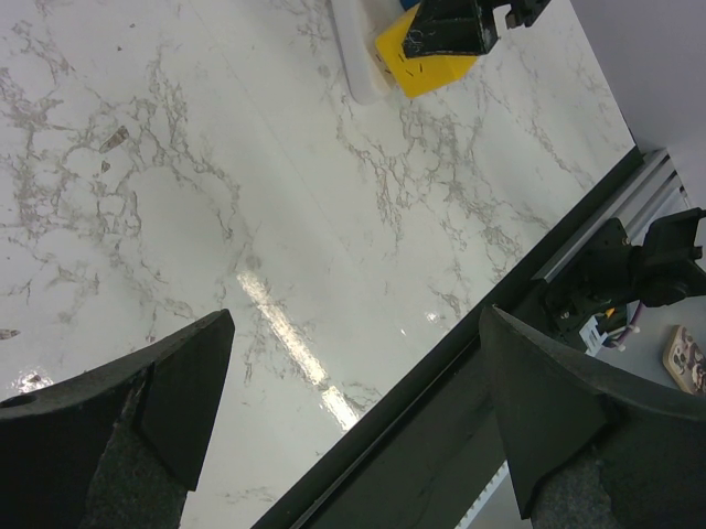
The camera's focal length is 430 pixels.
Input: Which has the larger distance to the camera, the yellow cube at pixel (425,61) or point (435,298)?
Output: Point (435,298).
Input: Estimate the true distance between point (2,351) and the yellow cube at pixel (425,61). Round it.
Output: Approximately 36 cm.
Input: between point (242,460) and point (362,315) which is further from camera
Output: Point (362,315).
